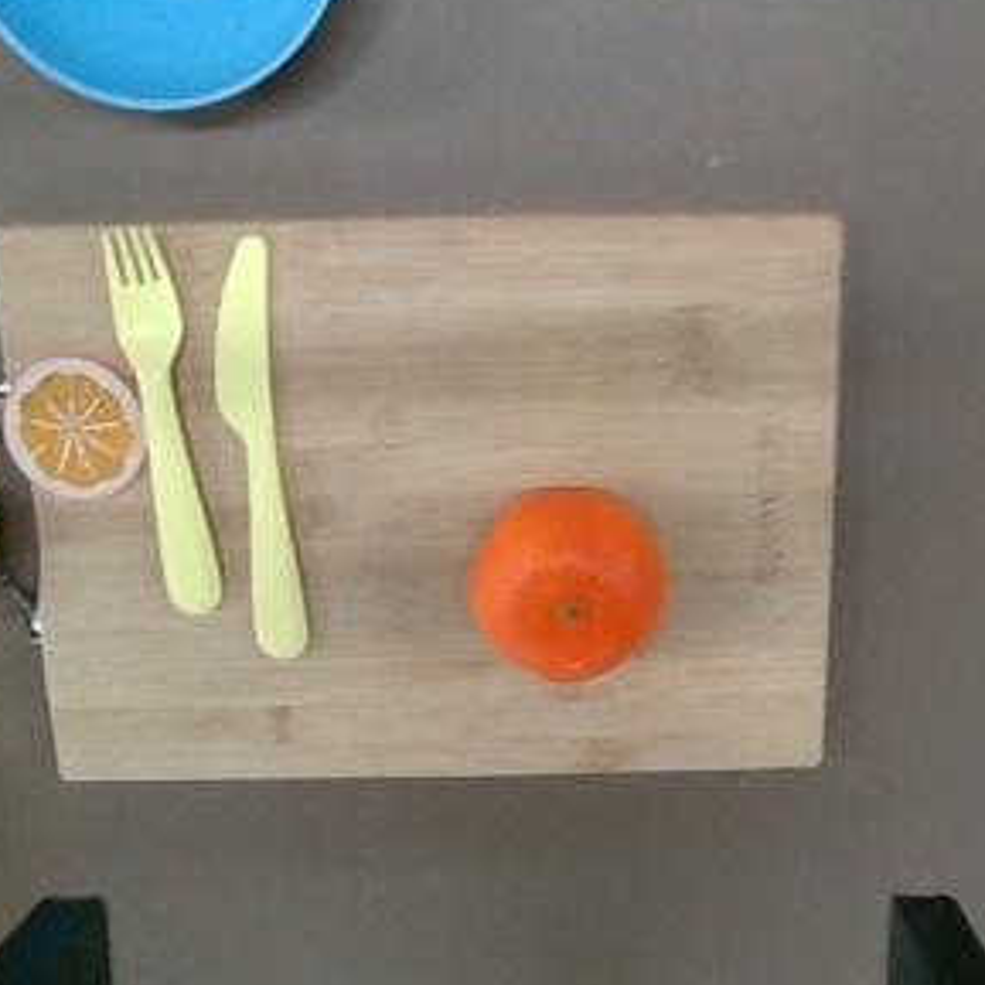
Which is narrower in reality: the orange seen at (x=570, y=581) or the wooden board seen at (x=465, y=362)? the orange
If the robot picked up the wooden board seen at (x=465, y=362), which way would it have to carry it in the image to reach the orange seen at (x=570, y=581), down or up? down
